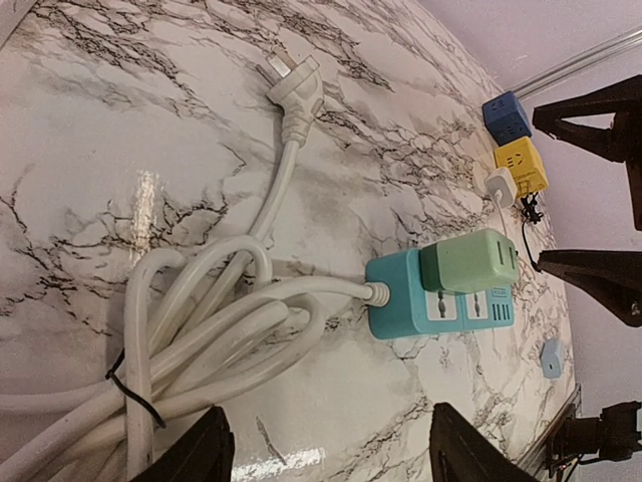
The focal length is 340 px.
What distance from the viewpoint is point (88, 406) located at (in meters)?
0.07

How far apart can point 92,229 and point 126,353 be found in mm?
57

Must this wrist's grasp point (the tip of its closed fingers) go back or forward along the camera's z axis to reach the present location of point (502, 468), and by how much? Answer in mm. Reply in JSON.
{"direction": "back", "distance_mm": 37}

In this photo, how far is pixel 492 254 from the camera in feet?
0.50

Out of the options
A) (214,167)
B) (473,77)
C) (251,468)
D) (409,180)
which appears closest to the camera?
(251,468)

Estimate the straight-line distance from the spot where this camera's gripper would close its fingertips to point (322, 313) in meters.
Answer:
0.05

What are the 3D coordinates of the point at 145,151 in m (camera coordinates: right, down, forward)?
(-0.080, -0.043, 0.131)

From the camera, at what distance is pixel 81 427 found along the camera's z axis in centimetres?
6.7

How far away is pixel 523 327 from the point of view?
0.36m

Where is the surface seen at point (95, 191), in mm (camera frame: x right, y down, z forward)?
(-93, -23, 113)

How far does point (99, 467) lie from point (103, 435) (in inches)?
1.08

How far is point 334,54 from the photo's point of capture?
24.5cm

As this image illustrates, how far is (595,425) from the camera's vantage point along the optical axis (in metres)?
0.36

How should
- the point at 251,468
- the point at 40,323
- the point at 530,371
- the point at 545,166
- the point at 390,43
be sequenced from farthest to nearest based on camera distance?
the point at 545,166 → the point at 530,371 → the point at 390,43 → the point at 251,468 → the point at 40,323

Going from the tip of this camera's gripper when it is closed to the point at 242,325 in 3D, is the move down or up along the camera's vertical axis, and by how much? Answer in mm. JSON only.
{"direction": "up", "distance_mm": 27}

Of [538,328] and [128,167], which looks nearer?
[128,167]

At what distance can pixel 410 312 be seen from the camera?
0.17m

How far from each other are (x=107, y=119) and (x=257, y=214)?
85 millimetres

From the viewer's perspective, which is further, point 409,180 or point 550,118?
point 409,180

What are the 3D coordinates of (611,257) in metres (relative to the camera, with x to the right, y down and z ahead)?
(0.127, 0.004, 0.115)

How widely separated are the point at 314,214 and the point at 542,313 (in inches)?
16.65

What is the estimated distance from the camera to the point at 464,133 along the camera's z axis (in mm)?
387

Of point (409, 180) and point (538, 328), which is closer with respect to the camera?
point (409, 180)

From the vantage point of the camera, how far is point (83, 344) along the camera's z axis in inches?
3.82

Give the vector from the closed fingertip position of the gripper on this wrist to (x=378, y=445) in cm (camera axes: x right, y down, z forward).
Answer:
(2.8, 6.1, 7.8)

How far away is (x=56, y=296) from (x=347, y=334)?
0.14 meters

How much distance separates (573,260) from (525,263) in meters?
0.33
